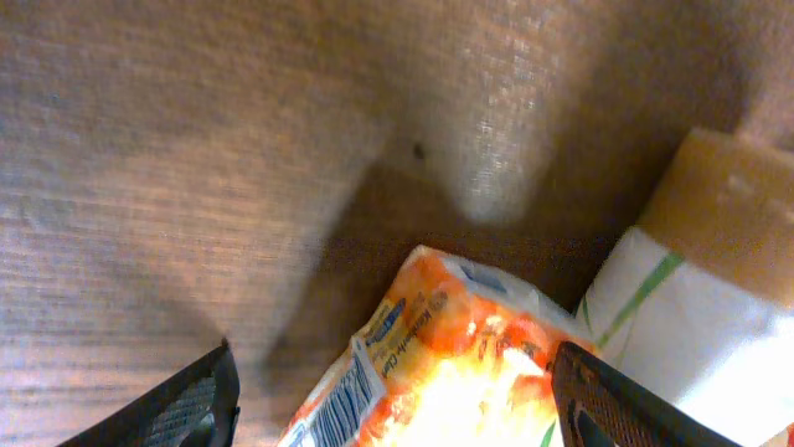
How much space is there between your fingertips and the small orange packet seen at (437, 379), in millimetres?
18 millimetres.
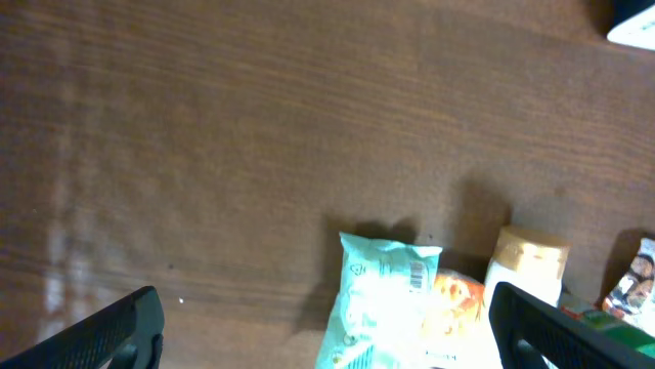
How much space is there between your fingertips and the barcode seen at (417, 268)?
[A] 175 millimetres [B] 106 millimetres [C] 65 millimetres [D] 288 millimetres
[A] 175 millimetres
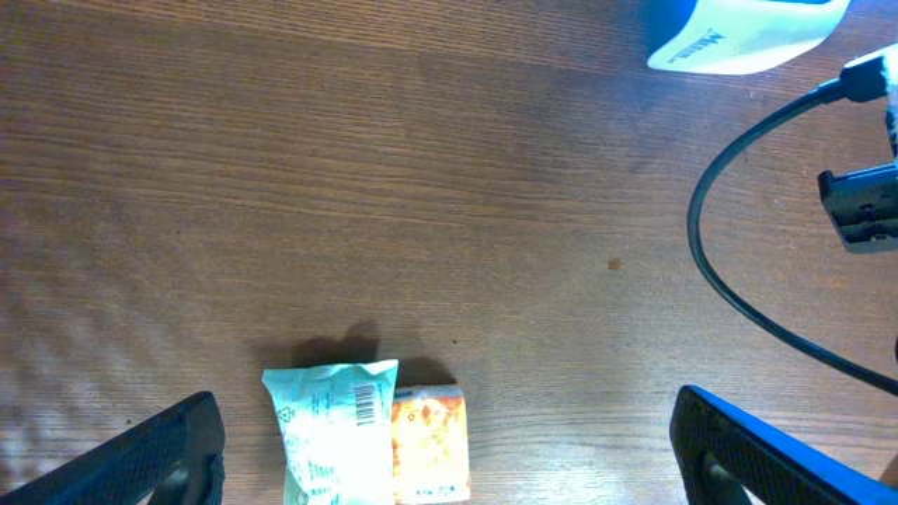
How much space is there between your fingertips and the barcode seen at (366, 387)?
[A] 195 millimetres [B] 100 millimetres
[A] 195 millimetres
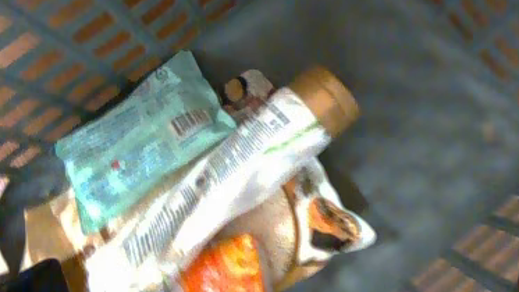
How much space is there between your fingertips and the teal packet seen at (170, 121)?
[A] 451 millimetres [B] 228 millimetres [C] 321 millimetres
[B] 228 millimetres
